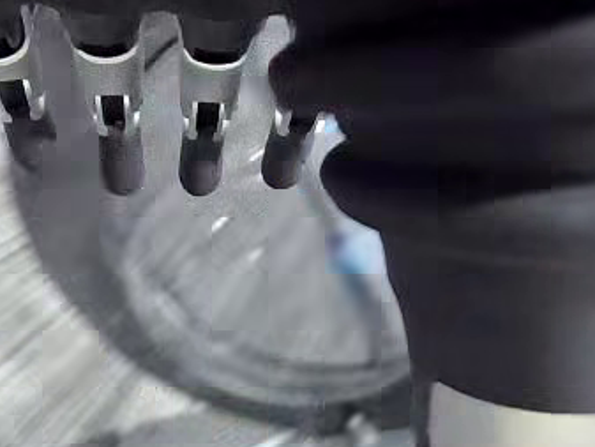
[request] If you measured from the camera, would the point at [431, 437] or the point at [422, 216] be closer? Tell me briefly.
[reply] Going with the point at [422, 216].
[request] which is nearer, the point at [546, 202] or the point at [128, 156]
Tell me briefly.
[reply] It's the point at [546, 202].
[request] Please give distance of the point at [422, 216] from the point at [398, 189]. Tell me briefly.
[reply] Looks like 5 mm.
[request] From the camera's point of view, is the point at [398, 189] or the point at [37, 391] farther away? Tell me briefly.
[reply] The point at [37, 391], it's more distant.
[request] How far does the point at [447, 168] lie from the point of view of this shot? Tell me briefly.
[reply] It's about 72 mm away.
